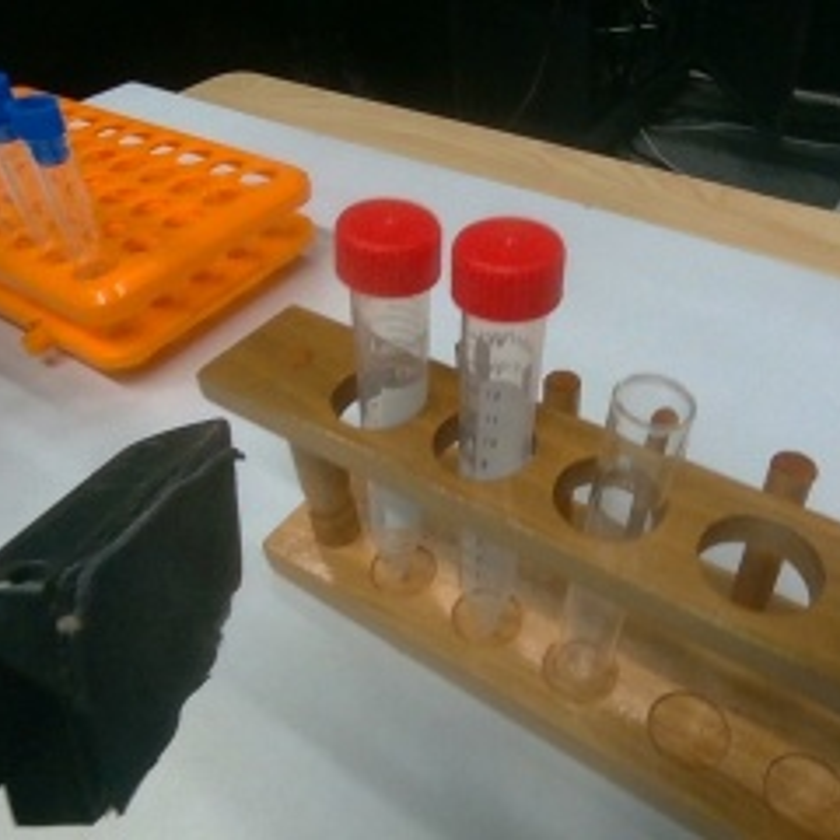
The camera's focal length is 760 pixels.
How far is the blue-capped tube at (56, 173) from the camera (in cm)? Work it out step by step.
Actual size ≈ 6.5 cm
Endpoints: (30, 97), (92, 275)
Size in pixels = √((92 − 30)² + (275 − 97)²) = 188 px
Distance = focal length × actual size / size in pixels = 760 × 6.5 / 188 = 26.3 cm
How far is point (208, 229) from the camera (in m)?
0.318
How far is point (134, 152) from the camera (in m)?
0.377
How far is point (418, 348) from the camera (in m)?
0.162
